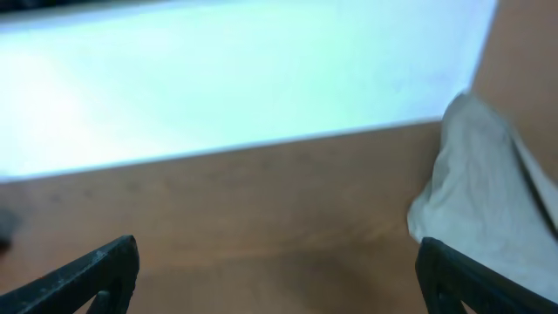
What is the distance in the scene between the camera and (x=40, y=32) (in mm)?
575

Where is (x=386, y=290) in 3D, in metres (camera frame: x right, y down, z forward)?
(0.173, 0.211, 0.441)

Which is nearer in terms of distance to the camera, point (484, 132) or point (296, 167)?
point (484, 132)

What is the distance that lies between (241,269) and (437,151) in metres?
0.54

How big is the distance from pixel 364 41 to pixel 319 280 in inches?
20.04

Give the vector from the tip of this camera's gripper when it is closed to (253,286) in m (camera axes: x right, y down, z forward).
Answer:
(-0.038, 0.182, 0.373)

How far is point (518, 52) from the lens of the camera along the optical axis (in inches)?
23.95

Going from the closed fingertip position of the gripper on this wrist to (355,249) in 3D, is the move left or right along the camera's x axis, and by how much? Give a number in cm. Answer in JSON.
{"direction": "right", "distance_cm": 14.1}

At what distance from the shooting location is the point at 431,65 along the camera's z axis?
682 millimetres

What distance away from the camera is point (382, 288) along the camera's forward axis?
444 mm

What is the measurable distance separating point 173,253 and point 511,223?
23.06 inches

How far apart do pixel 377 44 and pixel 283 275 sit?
0.53 metres

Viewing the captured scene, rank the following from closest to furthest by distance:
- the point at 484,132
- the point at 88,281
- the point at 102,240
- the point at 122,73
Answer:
the point at 88,281 < the point at 484,132 < the point at 102,240 < the point at 122,73

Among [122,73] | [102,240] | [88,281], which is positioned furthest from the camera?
[122,73]

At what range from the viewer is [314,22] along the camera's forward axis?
1.977ft

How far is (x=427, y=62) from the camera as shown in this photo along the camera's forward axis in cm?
67.5

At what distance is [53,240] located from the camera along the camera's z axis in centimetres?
59.0

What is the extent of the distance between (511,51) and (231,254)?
0.73 m

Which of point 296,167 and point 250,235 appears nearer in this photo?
point 250,235

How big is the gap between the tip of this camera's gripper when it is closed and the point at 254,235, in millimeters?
471

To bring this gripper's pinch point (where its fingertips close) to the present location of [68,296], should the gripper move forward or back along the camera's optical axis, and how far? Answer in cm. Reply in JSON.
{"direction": "back", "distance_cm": 3.0}

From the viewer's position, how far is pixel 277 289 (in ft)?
1.51

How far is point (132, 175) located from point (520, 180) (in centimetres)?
82.7

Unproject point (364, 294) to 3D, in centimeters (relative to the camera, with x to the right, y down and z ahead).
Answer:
(13.8, 21.7, 44.0)

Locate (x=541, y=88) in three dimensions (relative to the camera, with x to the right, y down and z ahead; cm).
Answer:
(56.2, -14.3, 59.4)

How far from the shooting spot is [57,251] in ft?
1.86
